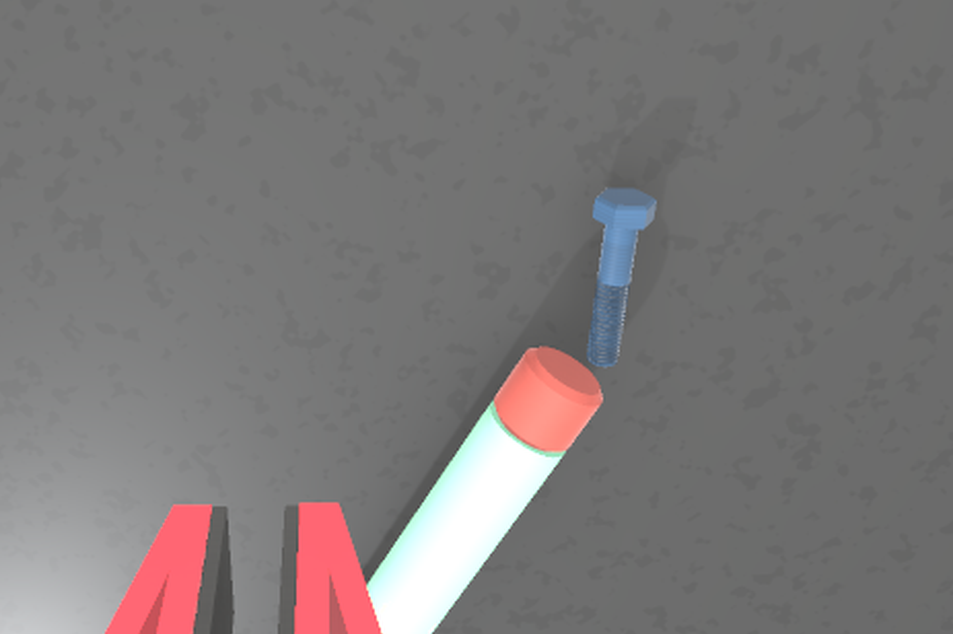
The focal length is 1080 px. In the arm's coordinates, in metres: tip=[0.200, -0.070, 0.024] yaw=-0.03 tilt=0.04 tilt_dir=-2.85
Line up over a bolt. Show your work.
Bolt: pixel (616, 266)
Spot straight below the gripper: (285, 370)
Offset right in the picture: about 0.041 m
Offset up in the picture: about 0.017 m
Picture right, in the arm's axes = (cos(yaw), sin(yaw)) = (cos(-0.03), sin(-0.03)) = (1.000, -0.030)
Picture up, in the arm's axes = (-sin(yaw), cos(yaw)) = (0.030, 1.000)
Move = offset right * picture right + offset up * picture up = 0.041 * (1.000, -0.030) + 0.017 * (0.030, 1.000) = (0.042, 0.016) m
Target = tip + move = (0.200, -0.070) + (0.042, 0.016) = (0.242, -0.054) m
Distance to move = sqrt(0.042^2 + 0.016^2) = 0.045 m
Lined up already (within 0.02 m)? 0.045 >= 0.02, so no
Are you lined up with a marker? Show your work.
Marker: pixel (476, 503)
Spot straight below the gripper: (285, 370)
Offset right in the picture: about 0.024 m
Offset up in the picture: about -0.013 m
Picture right, in the arm's axes = (cos(yaw), sin(yaw)) = (cos(-0.03), sin(-0.03)) = (1.000, -0.030)
Picture up, in the arm's axes = (-sin(yaw), cos(yaw)) = (0.030, 1.000)
Move = offset right * picture right + offset up * picture up = 0.024 * (1.000, -0.030) + (-0.013) * (0.030, 1.000) = (0.024, -0.014) m
Target = tip + move = (0.200, -0.070) + (0.024, -0.014) = (0.224, -0.084) m
Distance to move = sqrt(0.024^2 + (-0.014)^2) = 0.028 m
Lined up (within 0.02 m)? 0.028 >= 0.02, so no
